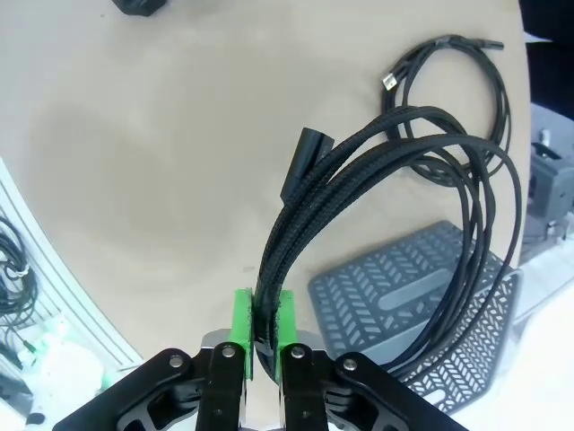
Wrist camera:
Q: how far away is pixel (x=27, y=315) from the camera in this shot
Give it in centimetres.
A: Roughly 48.2 cm from the viewpoint.
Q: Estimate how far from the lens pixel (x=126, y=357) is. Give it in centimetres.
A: 57.7 cm, roughly.
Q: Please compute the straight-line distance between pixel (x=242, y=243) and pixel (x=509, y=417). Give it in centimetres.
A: Estimated: 105.9 cm.
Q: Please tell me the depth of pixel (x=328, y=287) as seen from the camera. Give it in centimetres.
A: Roughly 35.1 cm.
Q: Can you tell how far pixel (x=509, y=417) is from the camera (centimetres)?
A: Around 73.9 cm.
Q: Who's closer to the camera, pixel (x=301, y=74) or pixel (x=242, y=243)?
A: That would be pixel (x=301, y=74).
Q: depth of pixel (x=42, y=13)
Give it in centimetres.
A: It's about 18.2 cm away.
